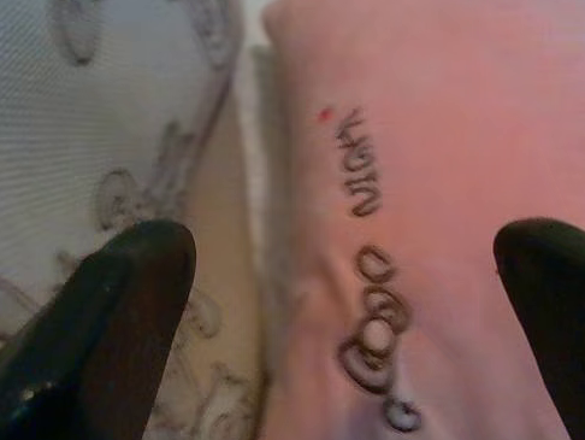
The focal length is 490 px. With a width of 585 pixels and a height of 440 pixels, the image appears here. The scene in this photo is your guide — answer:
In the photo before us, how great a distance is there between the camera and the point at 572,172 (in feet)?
0.648

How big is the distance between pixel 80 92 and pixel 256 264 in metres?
0.161

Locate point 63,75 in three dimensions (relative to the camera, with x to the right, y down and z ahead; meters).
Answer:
(-0.067, -0.042, 0.144)

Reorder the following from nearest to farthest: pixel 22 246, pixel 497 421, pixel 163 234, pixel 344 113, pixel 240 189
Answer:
1. pixel 163 234
2. pixel 22 246
3. pixel 497 421
4. pixel 344 113
5. pixel 240 189

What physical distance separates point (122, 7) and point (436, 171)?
13.6 cm

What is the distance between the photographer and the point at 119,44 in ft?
0.584

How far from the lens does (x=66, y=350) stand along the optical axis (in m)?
0.061

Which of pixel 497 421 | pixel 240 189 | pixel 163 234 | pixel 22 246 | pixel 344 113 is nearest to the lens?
pixel 163 234

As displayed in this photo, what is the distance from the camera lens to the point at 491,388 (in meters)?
0.166

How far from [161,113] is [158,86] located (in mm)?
12

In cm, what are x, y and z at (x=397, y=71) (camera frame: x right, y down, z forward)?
(5.3, -7.5, 24.5)

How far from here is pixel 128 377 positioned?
0.073 meters

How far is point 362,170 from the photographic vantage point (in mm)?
209

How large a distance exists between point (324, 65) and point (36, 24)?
16.7 cm

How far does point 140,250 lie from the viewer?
83 millimetres

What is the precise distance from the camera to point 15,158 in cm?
12.5

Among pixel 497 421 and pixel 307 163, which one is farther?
pixel 307 163

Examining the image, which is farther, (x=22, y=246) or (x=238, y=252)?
(x=238, y=252)

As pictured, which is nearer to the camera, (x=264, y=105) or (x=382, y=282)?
(x=382, y=282)

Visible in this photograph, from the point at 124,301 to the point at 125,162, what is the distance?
0.403ft

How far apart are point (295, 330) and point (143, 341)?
0.398 feet

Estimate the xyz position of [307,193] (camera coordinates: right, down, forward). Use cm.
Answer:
(0.7, -1.2, 22.7)

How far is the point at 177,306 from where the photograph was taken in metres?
0.098
